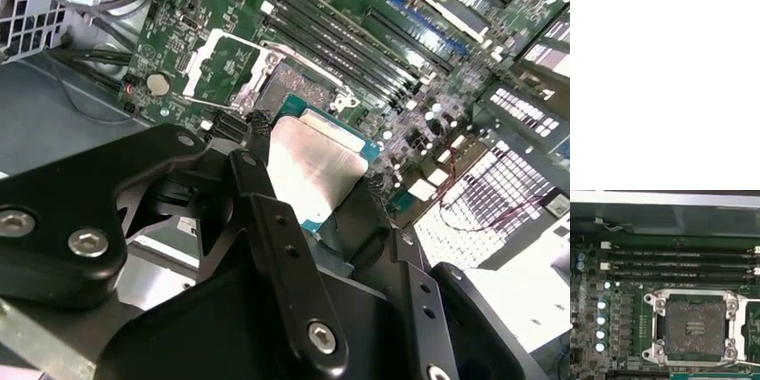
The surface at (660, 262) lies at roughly 34.5 centimeters from the camera.
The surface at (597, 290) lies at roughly 35.0 centimeters from the camera.
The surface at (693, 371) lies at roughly 33.9 centimeters from the camera.
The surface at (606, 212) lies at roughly 25.6 centimeters from the camera.
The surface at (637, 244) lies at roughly 34.6 centimeters from the camera.
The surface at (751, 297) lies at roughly 33.7 centimeters from the camera.
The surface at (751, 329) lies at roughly 33.6 centimeters from the camera.
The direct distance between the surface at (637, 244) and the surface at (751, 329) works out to 14.2 centimeters.
